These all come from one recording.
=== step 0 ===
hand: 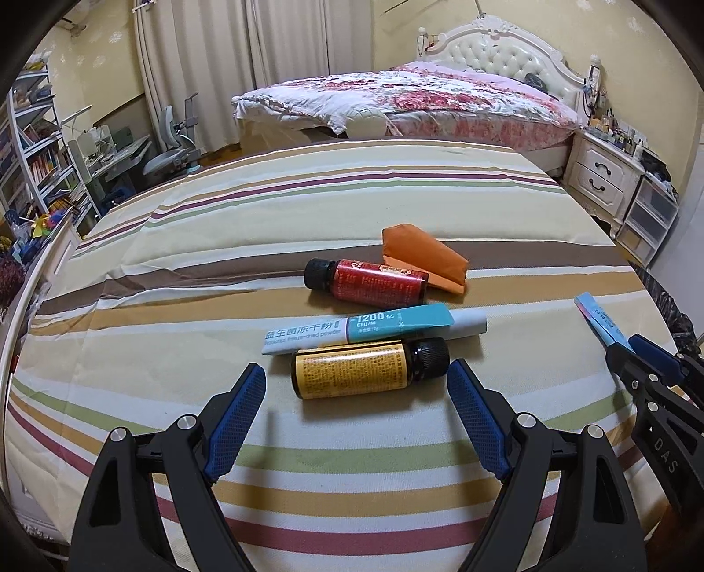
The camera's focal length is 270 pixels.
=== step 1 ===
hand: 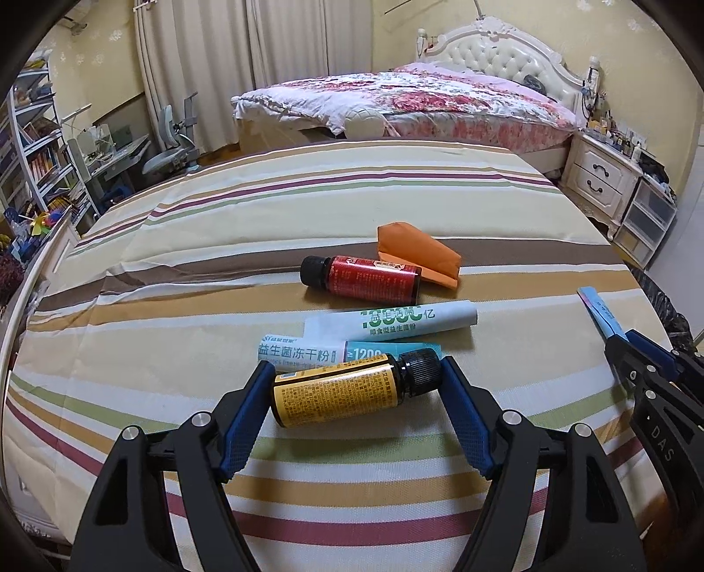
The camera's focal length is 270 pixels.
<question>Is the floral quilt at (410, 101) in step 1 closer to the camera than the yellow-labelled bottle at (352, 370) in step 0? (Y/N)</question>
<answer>N</answer>
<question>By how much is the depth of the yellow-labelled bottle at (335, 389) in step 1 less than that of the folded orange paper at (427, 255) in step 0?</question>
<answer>6.3 centimetres</answer>
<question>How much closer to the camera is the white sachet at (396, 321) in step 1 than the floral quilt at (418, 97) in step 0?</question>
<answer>47.3 centimetres</answer>
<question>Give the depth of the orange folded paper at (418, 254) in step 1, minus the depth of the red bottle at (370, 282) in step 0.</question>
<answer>2.3 centimetres</answer>
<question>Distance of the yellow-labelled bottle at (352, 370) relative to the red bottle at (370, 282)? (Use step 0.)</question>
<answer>5.2 centimetres</answer>
